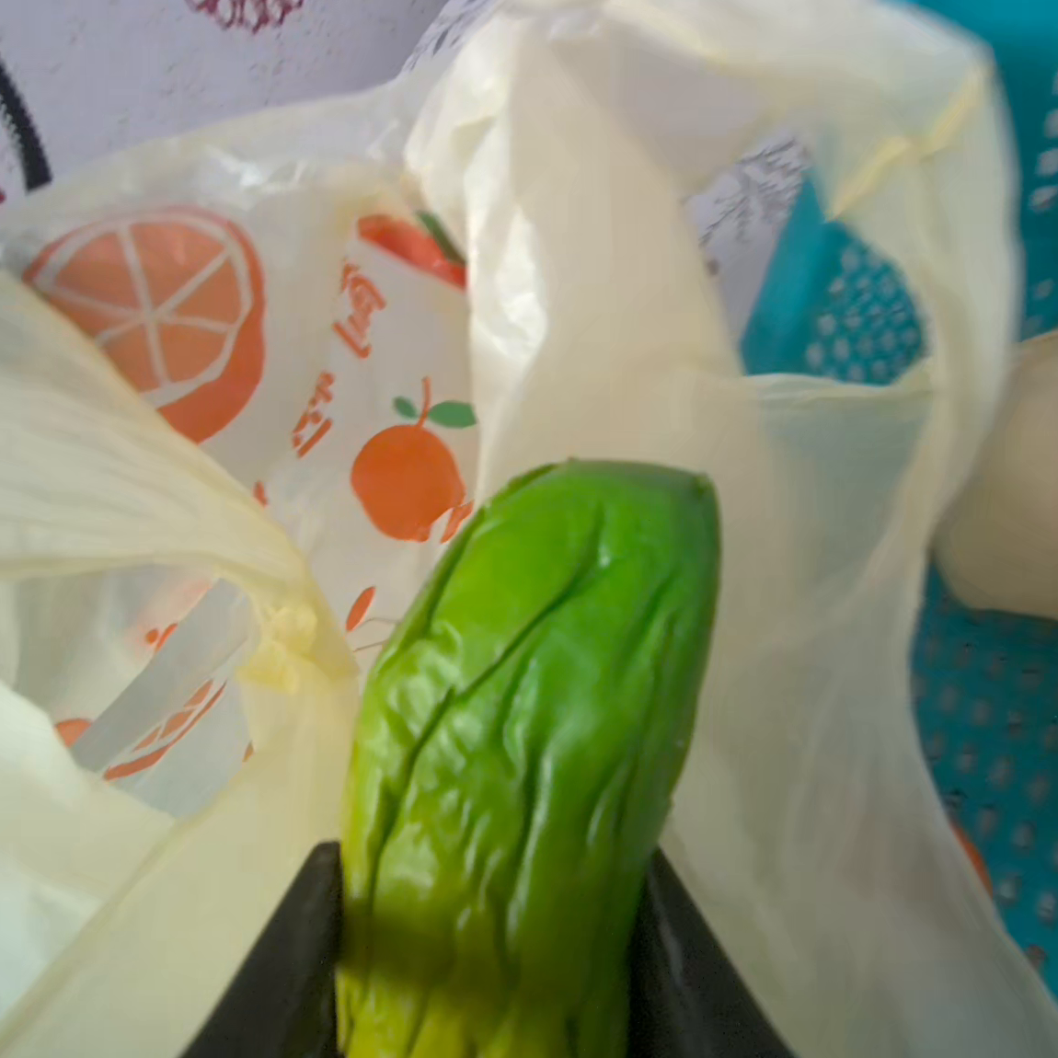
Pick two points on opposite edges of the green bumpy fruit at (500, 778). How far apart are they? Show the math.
Physical span ≈ 3.9 cm
Edge pixels: (353, 750), (667, 811)
Span in the image = sqrt((667 - 353)^2 + (811 - 750)^2) = 320 px
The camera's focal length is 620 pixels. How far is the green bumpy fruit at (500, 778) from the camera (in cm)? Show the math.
Depth = focal length * physical span / span in the image = 620 * 3.9 / 320 = 7.6 cm
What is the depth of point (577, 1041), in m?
0.07
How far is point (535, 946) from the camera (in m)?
0.07
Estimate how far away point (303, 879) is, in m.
0.08
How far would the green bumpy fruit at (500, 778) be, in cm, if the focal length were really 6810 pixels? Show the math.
Depth = focal length * physical span / span in the image = 6810 * 3.9 / 320 = 83.0 cm
